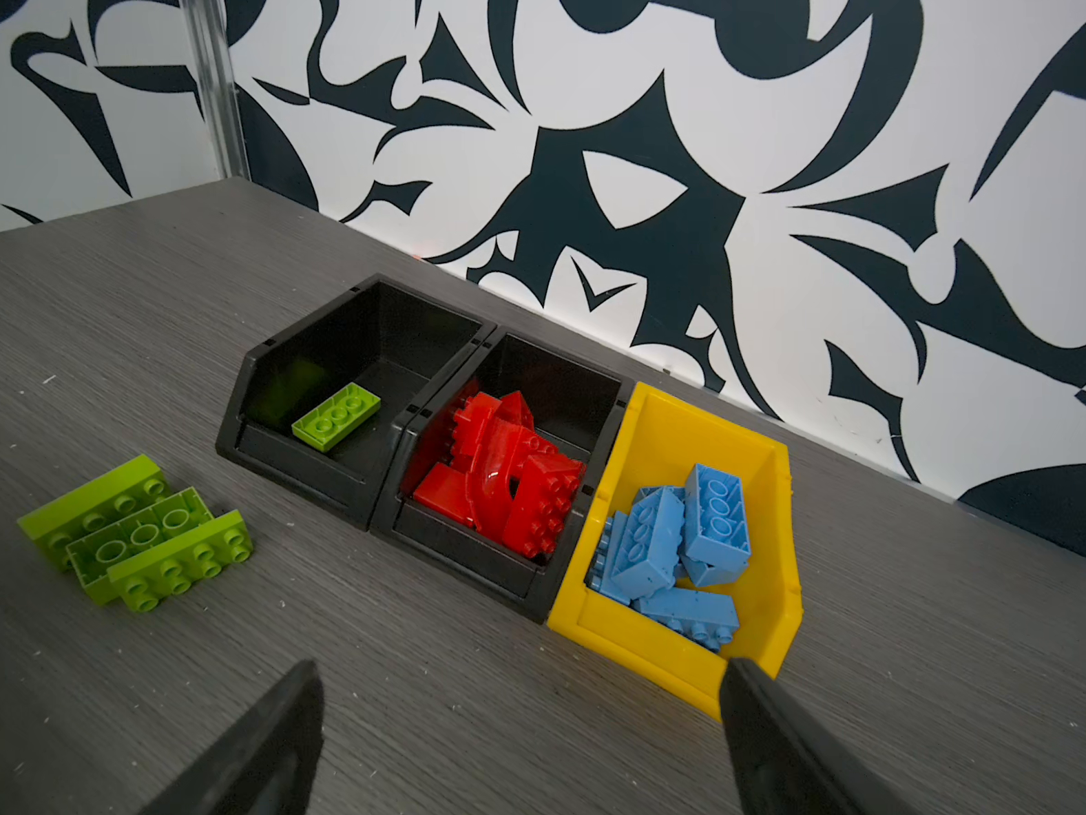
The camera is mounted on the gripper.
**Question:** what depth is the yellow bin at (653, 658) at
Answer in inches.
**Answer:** About 10.0 in

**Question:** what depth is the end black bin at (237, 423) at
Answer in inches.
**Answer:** About 12.1 in

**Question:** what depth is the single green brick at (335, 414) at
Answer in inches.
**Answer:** About 14.5 in

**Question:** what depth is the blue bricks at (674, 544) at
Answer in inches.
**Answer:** About 10.8 in

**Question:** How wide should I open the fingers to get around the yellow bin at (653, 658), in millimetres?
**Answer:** About 121 mm

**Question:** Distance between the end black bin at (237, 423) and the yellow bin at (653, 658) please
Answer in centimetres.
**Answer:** About 29.3 cm

